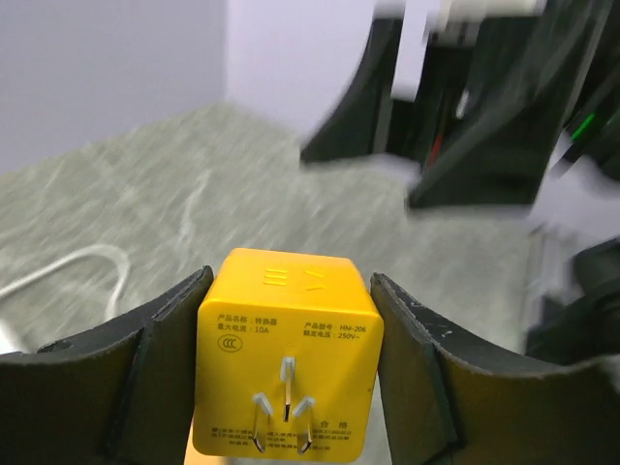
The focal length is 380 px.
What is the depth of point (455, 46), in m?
0.24
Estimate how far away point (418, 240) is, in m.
0.57
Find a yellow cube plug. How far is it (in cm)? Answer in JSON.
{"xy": [292, 324], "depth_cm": 11.8}
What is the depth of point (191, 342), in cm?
11.5
